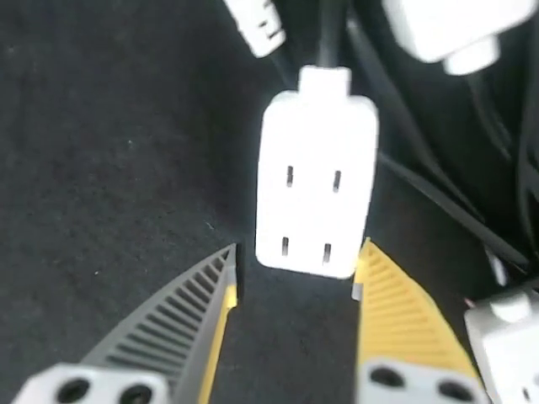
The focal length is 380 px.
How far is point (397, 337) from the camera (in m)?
0.087
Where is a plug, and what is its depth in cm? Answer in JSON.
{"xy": [318, 142], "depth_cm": 9.8}
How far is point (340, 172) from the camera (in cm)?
10.1
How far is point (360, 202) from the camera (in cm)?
10.4
